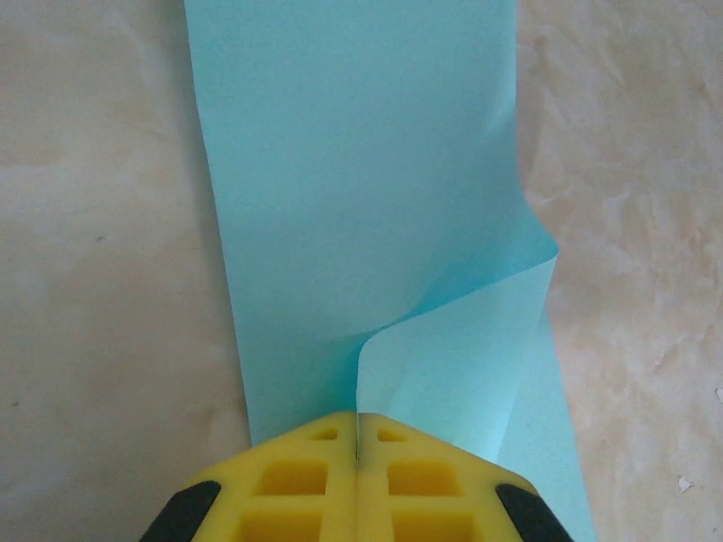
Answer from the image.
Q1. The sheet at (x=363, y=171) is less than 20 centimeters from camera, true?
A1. Yes.

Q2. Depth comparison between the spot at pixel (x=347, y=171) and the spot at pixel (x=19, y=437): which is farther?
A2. The spot at pixel (x=347, y=171).

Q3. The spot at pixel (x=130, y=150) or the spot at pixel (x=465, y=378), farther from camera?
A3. The spot at pixel (x=465, y=378).

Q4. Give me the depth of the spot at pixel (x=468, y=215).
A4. Approx. 12.4 centimeters.

